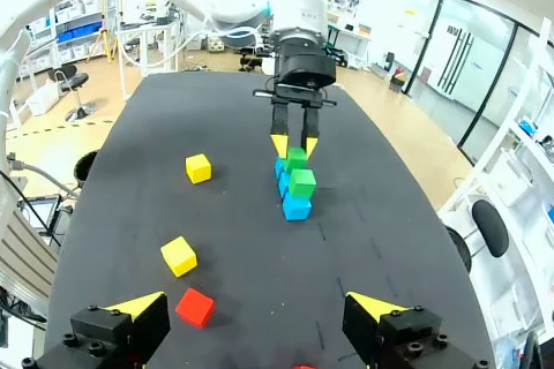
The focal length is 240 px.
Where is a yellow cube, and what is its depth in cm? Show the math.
Position in the image: (179, 254)
Edge pixels: (170, 241), (188, 270)
Apparent span = √((188 − 170)² + (270 − 241)²) = 34 px
Actual span ≈ 3.8 cm
Distance = focal length × actual span ÷ apparent span = 240 × 3.8 ÷ 34 = 26.8 cm
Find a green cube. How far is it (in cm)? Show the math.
Position in the image: (301, 185)
Edge pixels: (302, 168), (302, 197)
Apparent span = 197 − 168 = 29 px
Actual span ≈ 4.1 cm
Distance = focal length × actual span ÷ apparent span = 240 × 4.1 ÷ 29 = 33.9 cm
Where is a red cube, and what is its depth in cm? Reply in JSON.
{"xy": [194, 308], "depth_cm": 22.3}
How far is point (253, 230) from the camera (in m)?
0.334
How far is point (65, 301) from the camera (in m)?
0.213
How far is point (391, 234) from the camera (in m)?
0.369
